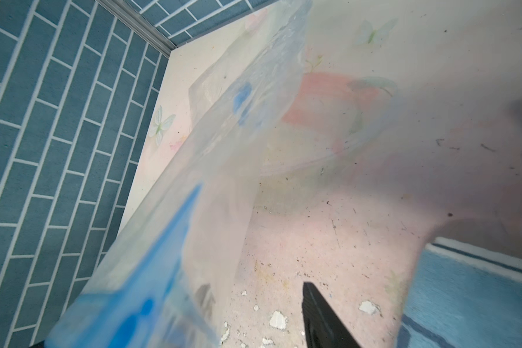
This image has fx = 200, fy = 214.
Q: How far must the end effector move forward until its tips are level with the blue folded towel at [469, 285]?
A: 30 millimetres
Q: sideways move needed to align with the blue folded towel at [469, 285]?
A: 151 millimetres right
